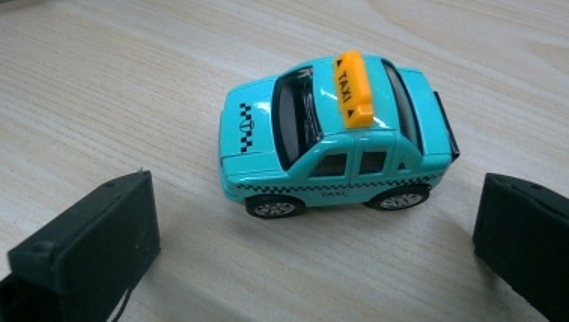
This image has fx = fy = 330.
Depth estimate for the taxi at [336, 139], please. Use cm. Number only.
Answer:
7.6
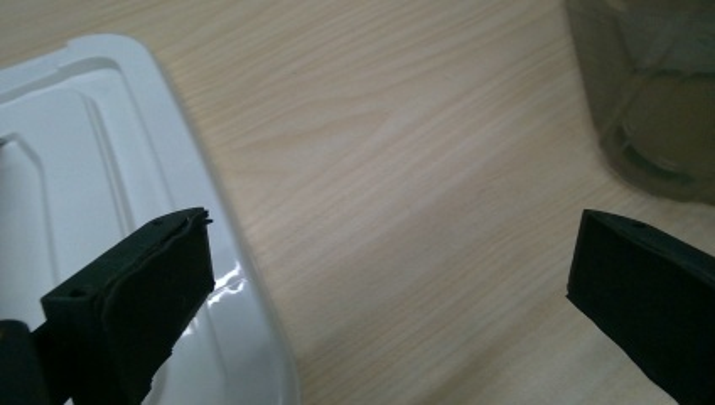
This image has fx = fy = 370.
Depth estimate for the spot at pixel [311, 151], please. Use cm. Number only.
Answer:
17.0
